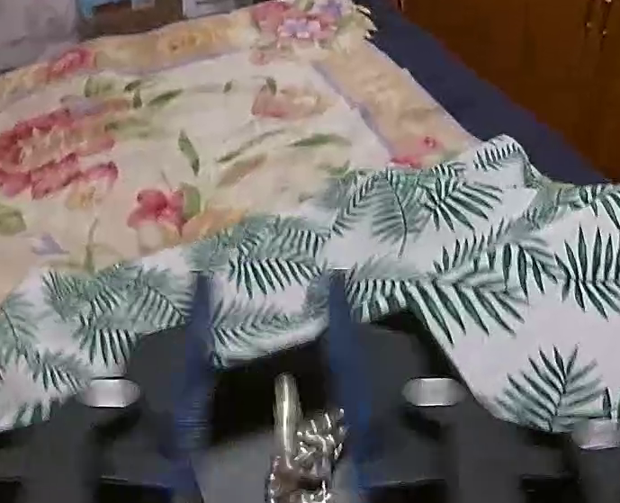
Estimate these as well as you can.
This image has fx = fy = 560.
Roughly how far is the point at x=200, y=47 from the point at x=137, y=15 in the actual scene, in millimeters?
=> 580 mm
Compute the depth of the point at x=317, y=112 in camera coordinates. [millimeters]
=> 993 mm
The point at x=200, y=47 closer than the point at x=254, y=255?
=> no
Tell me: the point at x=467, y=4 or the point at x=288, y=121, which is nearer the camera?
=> the point at x=288, y=121
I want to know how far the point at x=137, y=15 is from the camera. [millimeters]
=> 1576 mm
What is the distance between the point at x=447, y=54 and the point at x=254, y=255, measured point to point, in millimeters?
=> 727 mm
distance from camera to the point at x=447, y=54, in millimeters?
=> 1153 mm
